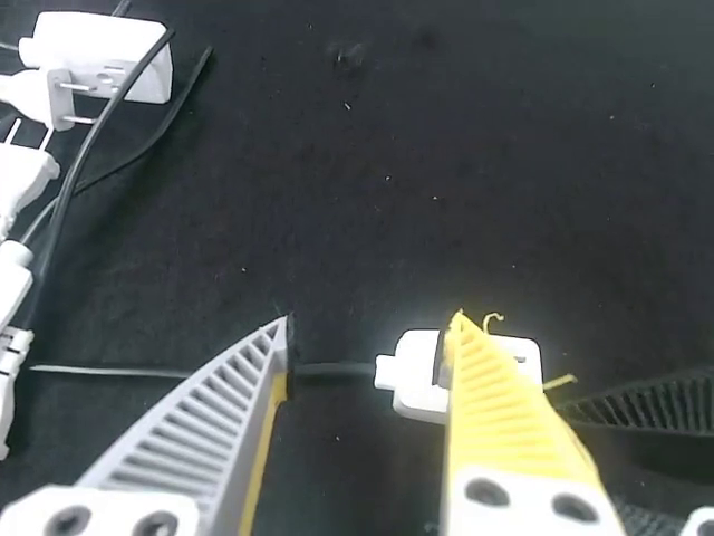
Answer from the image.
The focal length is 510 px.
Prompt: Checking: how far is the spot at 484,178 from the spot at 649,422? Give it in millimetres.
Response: approximately 139 millimetres

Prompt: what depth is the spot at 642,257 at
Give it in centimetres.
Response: approximately 23 centimetres

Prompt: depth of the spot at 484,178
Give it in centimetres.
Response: approximately 24 centimetres

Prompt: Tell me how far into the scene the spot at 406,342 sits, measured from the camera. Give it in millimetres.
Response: approximately 174 millimetres

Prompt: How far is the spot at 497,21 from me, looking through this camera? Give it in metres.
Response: approximately 0.31 metres

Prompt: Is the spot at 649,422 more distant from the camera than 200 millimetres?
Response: no

